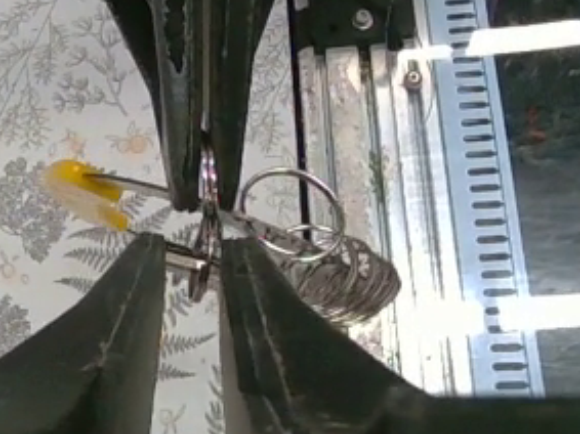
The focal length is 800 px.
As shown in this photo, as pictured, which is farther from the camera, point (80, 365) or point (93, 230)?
point (93, 230)

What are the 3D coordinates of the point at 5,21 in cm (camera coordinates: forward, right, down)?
(56.7, -21.2, -14.6)

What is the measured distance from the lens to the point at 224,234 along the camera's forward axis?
162mm

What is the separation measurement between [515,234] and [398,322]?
0.092 metres

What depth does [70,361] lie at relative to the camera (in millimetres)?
85

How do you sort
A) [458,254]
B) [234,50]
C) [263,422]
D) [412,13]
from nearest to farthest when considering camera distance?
[263,422]
[234,50]
[458,254]
[412,13]

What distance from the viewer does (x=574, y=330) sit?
1.636 ft

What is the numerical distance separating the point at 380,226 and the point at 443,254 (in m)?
0.043

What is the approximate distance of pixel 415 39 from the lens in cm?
54.9

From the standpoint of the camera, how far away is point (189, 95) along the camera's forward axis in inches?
5.60

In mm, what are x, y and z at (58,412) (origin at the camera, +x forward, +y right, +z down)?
(67, -19, 16)

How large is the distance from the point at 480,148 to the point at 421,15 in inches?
4.07

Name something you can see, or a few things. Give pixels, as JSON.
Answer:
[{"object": "keyring", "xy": [203, 230]}, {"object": "yellow-capped key", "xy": [87, 191]}]

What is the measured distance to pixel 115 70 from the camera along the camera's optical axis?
0.553 meters

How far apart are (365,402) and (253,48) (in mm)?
88

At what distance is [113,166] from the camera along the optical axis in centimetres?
53.6

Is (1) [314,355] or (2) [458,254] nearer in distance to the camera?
(1) [314,355]

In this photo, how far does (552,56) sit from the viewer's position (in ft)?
1.775
